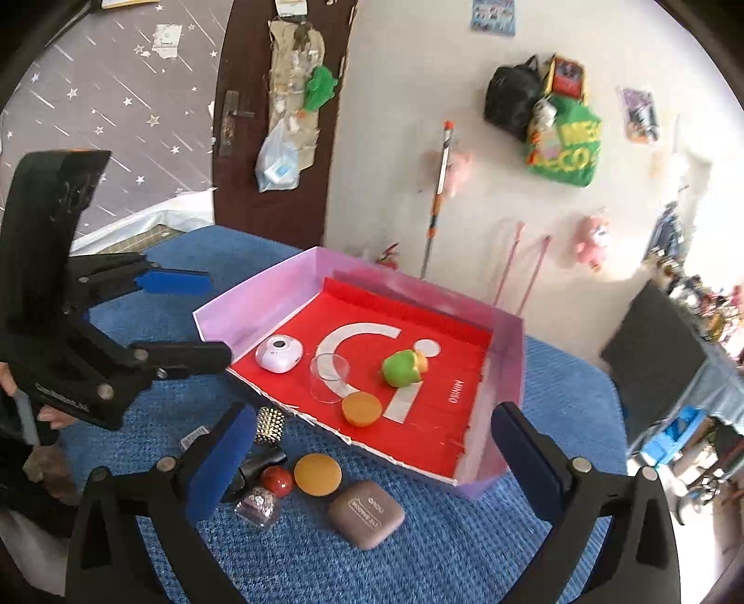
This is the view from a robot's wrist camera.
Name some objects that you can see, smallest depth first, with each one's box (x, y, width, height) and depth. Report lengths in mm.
- brown square case: [328, 481, 77, 69], 174 mm
- red ball: [259, 466, 35, 32], 183 mm
- black plastic object: [221, 446, 66, 57], 191 mm
- orange round disc: [294, 453, 48, 44], 197 mm
- gold studded cylinder: [255, 407, 30, 39], 225 mm
- orange round disc: [342, 392, 40, 35], 253 mm
- green toy figure: [382, 350, 46, 38], 281 mm
- white oval device: [256, 335, 48, 39], 282 mm
- clear plastic cup: [310, 354, 40, 50], 304 mm
- pink cardboard box: [194, 247, 331, 251], 334 mm
- green tote bag: [527, 95, 75, 92], 688 mm
- green toy figure: [304, 66, 35, 46], 897 mm

